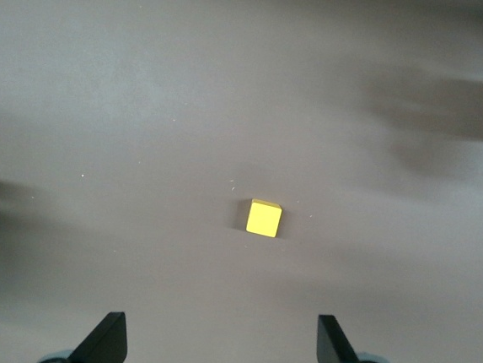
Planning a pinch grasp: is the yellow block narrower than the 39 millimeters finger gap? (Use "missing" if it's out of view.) no
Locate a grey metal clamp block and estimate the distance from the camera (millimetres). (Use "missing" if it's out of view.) missing
